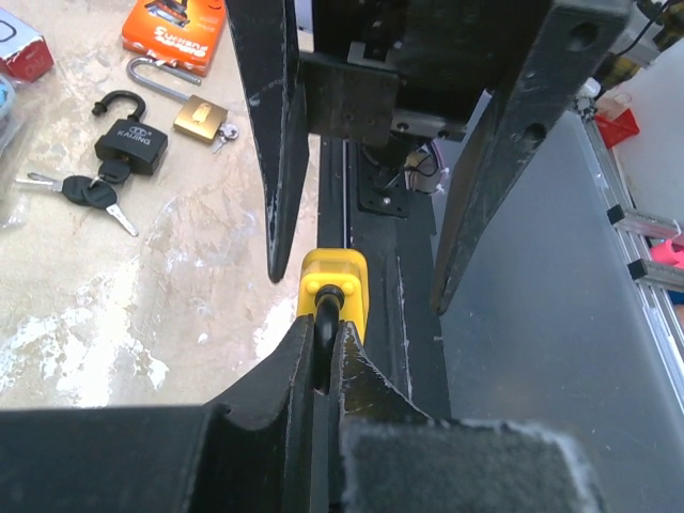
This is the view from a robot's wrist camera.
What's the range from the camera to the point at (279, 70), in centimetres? It's 13.8 cm away.
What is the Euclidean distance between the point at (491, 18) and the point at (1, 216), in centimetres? ~42.1 cm
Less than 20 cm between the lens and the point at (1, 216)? No.
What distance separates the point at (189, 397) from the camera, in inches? 14.0 in or so.
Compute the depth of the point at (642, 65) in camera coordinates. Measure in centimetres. Depth: 123.6 cm.
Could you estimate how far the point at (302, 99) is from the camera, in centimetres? 16.5 cm.
